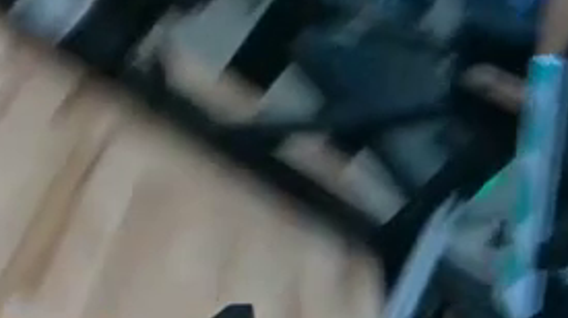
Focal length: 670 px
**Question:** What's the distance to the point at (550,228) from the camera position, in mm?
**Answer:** 230mm

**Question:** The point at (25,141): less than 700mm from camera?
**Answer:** yes

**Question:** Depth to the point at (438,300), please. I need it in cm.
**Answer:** 68.9cm

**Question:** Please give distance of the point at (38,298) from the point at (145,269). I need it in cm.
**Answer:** 9.6cm

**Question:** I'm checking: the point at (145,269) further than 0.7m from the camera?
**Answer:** no

